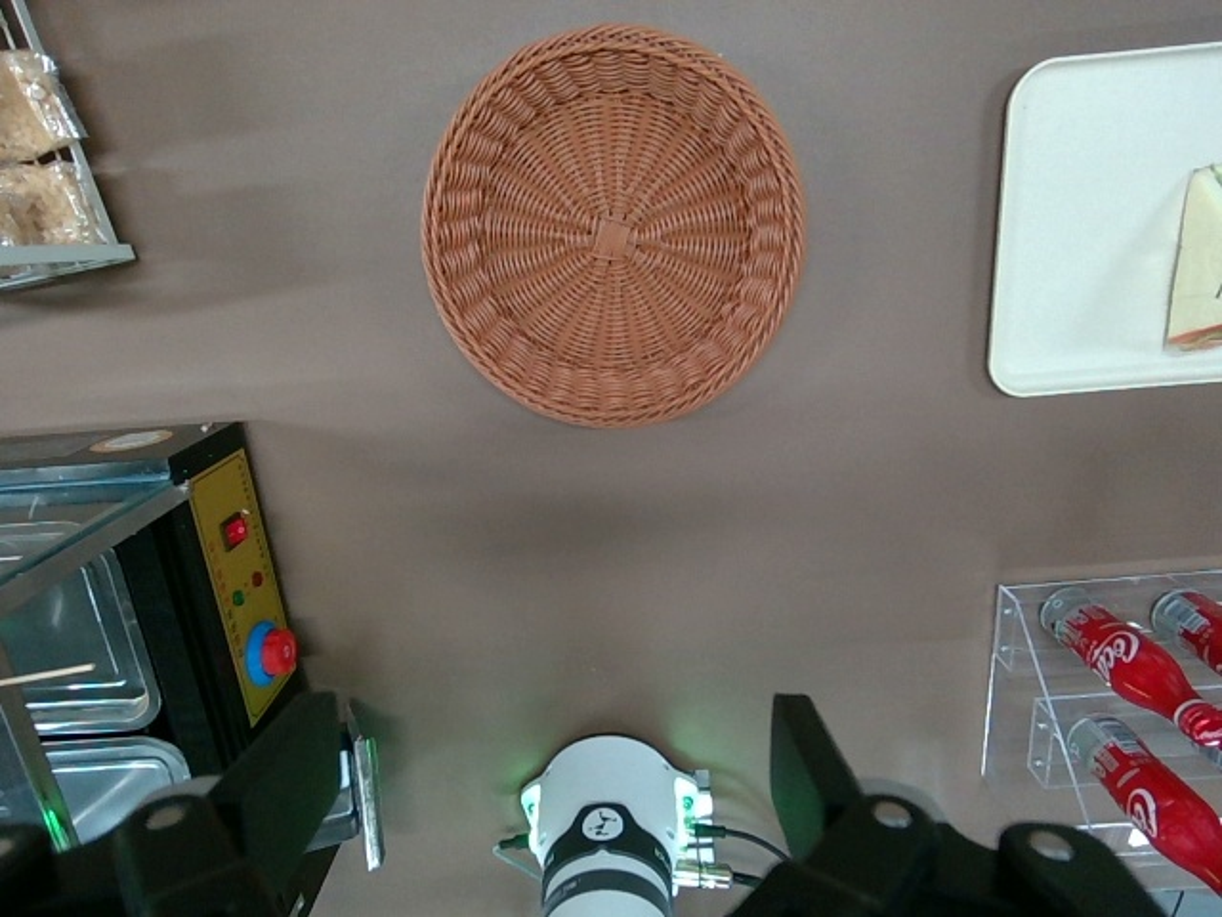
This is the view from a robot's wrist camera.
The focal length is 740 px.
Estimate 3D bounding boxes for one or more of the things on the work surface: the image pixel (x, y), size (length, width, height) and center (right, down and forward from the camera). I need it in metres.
round wicker basket: [613, 214], [0.283, 0.280, 0.060], [0.002, -0.173, 0.591] m

